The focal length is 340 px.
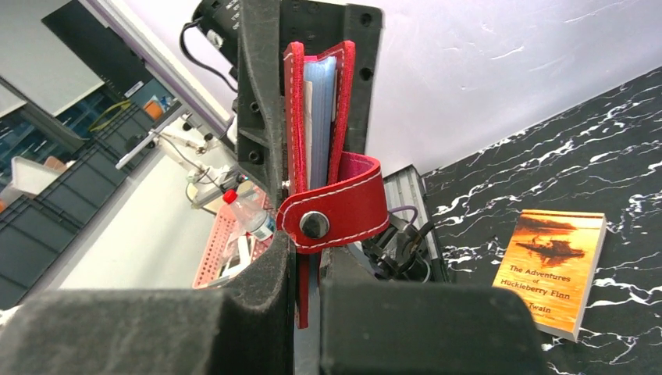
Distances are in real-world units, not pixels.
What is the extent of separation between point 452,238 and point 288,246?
0.544 meters

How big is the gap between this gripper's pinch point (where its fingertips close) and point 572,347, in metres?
0.413

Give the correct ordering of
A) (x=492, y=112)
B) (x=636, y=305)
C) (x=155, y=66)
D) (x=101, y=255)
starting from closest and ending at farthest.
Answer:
(x=636, y=305)
(x=155, y=66)
(x=492, y=112)
(x=101, y=255)

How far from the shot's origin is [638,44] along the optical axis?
616 millimetres

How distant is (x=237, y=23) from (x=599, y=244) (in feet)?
1.641

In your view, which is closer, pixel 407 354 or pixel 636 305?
pixel 407 354

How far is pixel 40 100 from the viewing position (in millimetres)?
2491

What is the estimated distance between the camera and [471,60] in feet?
2.131

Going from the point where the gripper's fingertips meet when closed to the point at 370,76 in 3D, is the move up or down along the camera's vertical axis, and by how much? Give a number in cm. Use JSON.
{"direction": "up", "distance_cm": 8.2}

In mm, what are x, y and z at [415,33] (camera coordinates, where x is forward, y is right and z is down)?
(624, 156, -292)

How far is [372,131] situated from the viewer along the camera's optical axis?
758 millimetres

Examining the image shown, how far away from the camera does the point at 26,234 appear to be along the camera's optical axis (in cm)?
179.3

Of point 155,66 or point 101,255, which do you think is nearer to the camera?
point 155,66

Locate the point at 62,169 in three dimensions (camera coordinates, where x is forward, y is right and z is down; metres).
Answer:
(2.092, -1.680, -0.132)

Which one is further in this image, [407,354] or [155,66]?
[155,66]

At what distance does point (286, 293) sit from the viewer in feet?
0.244

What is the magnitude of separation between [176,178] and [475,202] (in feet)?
8.777

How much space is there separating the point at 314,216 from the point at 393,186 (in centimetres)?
71.3

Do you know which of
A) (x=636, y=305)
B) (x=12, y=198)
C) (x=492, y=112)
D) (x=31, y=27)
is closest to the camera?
(x=636, y=305)

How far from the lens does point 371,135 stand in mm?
764

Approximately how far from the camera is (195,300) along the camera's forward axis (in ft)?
0.109

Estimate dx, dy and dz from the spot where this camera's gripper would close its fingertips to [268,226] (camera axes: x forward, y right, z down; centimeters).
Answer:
(65.6, -14.3, 6.8)

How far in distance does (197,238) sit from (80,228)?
0.819 metres

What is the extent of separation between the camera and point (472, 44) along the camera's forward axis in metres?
0.631

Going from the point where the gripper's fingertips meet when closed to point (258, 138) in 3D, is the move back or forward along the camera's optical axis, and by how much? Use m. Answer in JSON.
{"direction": "forward", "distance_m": 0.043}

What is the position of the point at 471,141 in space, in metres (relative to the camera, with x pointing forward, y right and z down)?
(0.742, 0.307, -0.110)

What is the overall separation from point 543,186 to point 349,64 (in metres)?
0.562
